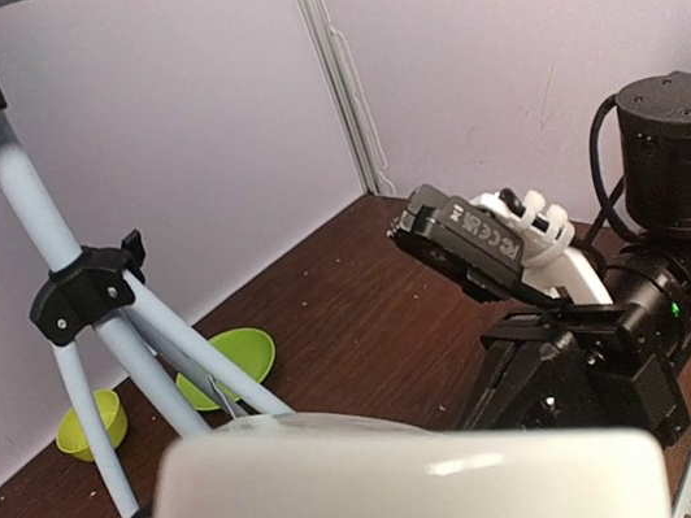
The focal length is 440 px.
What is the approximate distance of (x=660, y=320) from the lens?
15.8cm

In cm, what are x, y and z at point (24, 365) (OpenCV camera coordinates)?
(-49.4, 15.8, 53.3)

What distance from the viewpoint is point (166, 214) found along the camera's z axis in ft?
2.219

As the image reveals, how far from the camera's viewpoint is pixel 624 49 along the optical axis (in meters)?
0.476

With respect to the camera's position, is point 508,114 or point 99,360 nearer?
point 99,360

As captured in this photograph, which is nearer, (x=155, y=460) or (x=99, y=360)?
(x=155, y=460)

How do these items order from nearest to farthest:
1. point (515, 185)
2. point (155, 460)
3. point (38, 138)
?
point (155, 460) < point (38, 138) < point (515, 185)

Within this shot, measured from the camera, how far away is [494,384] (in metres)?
0.174

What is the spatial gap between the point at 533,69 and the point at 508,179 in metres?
0.215

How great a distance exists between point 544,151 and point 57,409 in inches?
35.63

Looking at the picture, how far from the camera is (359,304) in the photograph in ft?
2.020

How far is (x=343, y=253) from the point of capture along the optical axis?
0.755m

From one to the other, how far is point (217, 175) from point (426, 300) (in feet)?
1.366

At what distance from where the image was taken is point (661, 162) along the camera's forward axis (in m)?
0.145

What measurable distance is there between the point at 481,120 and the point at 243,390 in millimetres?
652

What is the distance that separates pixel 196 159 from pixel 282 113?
199mm

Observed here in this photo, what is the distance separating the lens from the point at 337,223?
861 mm

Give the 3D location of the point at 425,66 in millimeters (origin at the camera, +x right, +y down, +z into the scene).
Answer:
(144, -344, 726)

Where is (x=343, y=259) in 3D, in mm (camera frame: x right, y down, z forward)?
(-3, 0, 739)

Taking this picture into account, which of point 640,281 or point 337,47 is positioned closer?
point 640,281

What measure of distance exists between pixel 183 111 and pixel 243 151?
13.5 cm

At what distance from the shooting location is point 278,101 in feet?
2.597

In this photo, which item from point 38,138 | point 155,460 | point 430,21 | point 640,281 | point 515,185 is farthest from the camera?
point 515,185
